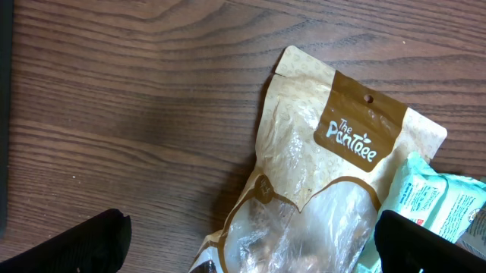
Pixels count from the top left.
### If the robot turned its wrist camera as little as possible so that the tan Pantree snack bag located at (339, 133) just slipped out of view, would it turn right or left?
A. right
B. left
B

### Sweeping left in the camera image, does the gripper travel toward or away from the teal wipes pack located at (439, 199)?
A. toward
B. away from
B

